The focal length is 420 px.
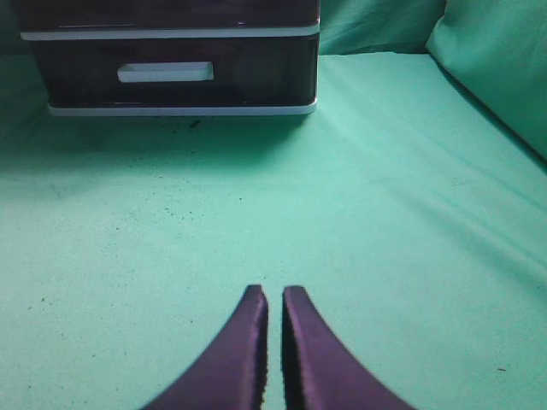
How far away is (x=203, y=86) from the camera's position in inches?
19.01

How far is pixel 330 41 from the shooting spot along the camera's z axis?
2.269 ft

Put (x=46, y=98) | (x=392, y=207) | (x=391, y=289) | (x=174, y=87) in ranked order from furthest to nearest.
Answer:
(x=46, y=98)
(x=174, y=87)
(x=392, y=207)
(x=391, y=289)

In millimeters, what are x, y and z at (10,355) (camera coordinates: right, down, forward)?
(-158, 99, 252)

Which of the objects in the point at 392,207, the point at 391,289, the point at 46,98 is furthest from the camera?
the point at 46,98

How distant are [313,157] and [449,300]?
19.7 centimetres

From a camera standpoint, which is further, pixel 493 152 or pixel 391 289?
pixel 493 152

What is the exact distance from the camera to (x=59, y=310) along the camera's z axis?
0.278 m

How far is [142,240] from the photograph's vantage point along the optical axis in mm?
330

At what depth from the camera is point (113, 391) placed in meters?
0.232

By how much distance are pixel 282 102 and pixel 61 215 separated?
26.6 cm

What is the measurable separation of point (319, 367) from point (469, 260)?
0.867 feet

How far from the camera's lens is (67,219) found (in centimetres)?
35.4

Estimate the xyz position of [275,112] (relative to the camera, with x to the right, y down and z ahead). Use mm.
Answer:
(0, -92, 497)

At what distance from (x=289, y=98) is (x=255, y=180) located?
14.6cm

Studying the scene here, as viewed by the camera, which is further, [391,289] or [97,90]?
[97,90]

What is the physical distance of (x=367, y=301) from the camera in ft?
0.906

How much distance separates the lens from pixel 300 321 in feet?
0.303

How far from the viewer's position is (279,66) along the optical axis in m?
0.472

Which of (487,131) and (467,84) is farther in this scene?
(467,84)

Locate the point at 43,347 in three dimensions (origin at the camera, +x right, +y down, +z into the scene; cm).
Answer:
(-14.1, 9.6, 25.6)

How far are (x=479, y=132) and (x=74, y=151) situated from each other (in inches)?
17.02

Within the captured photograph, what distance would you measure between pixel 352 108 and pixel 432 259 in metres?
0.255
